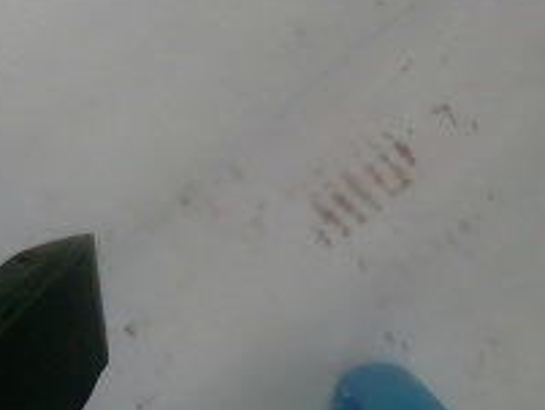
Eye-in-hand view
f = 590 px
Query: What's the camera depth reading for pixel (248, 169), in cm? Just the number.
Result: 32.7
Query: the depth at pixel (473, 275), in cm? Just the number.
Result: 33.3
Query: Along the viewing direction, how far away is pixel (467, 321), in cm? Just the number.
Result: 33.3
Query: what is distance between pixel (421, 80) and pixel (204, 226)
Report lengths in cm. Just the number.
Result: 14.7
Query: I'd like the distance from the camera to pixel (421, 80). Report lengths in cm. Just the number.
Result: 33.3
